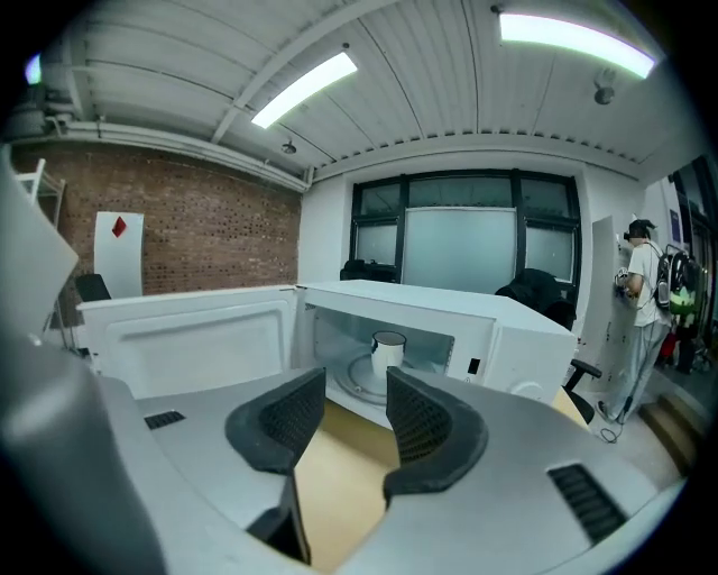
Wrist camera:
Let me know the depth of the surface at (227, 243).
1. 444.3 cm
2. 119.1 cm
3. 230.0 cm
3
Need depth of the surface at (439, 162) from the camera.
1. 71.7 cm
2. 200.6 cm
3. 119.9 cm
2
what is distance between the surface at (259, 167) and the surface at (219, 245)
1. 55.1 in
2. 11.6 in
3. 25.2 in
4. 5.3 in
1
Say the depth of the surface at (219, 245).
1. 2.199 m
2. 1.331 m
1
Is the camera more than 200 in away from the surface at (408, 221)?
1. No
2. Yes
1
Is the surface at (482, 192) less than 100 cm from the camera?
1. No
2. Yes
1
